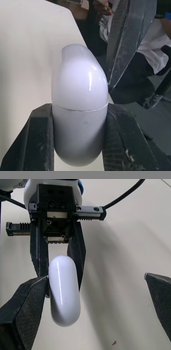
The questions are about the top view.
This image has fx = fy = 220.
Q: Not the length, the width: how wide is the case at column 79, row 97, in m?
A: 0.019 m
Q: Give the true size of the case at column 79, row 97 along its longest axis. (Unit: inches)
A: 1.9 in
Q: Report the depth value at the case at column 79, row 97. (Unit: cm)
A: 7.2 cm
